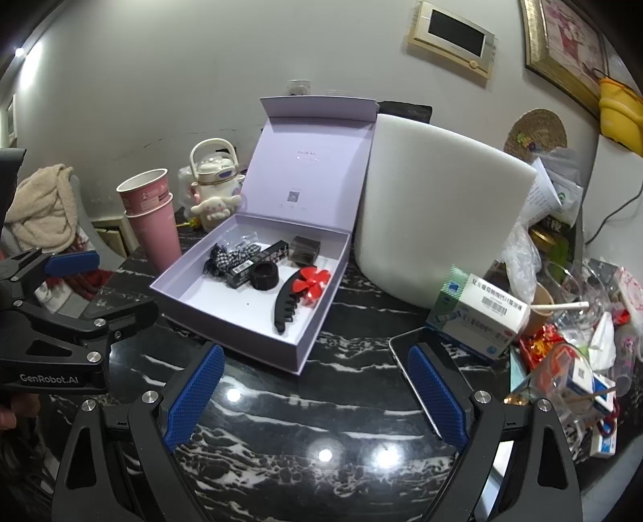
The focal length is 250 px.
the red flower at (x=310, y=286) depth from viewpoint (centimetres): 33.5
the cream plush bottle at (x=213, y=181) observed depth (centimetres): 40.2
viewer distance to the black tube box at (x=257, y=259) (centimetres): 37.7
estimated depth of the checked scrunchie at (x=237, y=257) (centimetres): 36.0
foreground pick, the long black hair clip at (x=285, y=305) vs the medicine box at (x=478, y=313): medicine box
the white foam block at (x=434, y=209) depth value (centimetres): 26.3
more distant: the dark cube at (x=304, y=250) or point (x=122, y=318): dark cube at (x=304, y=250)
